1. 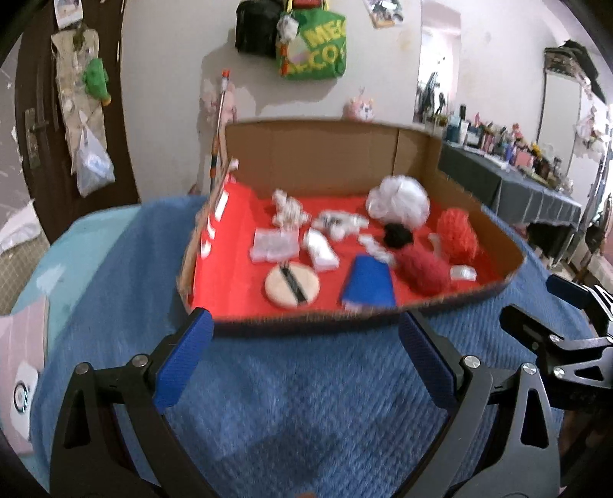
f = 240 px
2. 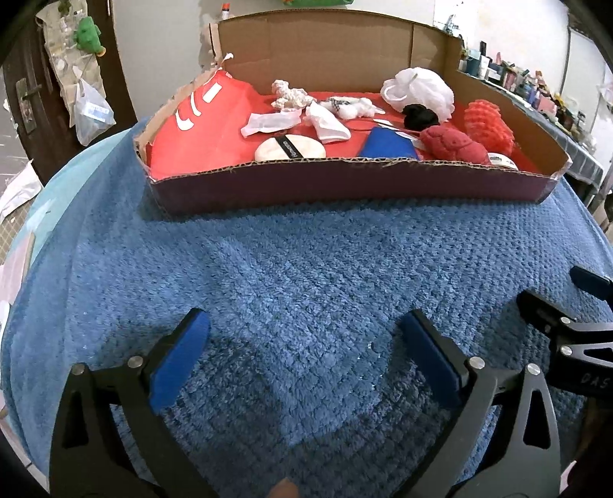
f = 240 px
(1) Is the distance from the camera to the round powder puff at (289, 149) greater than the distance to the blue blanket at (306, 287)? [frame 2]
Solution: yep
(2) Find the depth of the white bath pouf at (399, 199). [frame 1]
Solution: The image puts the white bath pouf at (399, 199) at a depth of 31.2cm.
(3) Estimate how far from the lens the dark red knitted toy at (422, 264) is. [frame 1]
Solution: The dark red knitted toy at (422, 264) appears at a camera distance of 23.3cm.
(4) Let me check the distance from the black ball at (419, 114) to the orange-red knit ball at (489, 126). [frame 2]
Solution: The real-world distance between the black ball at (419, 114) and the orange-red knit ball at (489, 126) is approximately 8.0cm.
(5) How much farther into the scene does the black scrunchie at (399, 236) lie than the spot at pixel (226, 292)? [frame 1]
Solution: The camera's distance to the black scrunchie at (399, 236) is greater than its distance to the spot at pixel (226, 292) by 6.9cm.
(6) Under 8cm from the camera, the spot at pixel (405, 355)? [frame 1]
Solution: nope
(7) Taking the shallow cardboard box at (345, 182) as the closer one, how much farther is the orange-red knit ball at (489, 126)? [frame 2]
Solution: Seen from the camera, the orange-red knit ball at (489, 126) lies further off than the shallow cardboard box at (345, 182) by about 4.0cm.
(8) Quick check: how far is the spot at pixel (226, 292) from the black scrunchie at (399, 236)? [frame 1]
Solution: A straight line from the spot at pixel (226, 292) to the black scrunchie at (399, 236) would be 21.1cm long.
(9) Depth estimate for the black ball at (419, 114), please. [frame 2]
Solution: The distance from the camera to the black ball at (419, 114) comes out to 19.6cm.
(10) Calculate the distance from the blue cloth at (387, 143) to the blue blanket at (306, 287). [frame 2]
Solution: The blue blanket at (306, 287) lies at a distance from the blue cloth at (387, 143) of about 13.1cm.
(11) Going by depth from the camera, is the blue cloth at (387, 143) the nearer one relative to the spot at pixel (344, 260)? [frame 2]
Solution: nope
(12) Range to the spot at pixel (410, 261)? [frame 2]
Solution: In camera coordinates, the spot at pixel (410, 261) has a depth of 12.2cm.
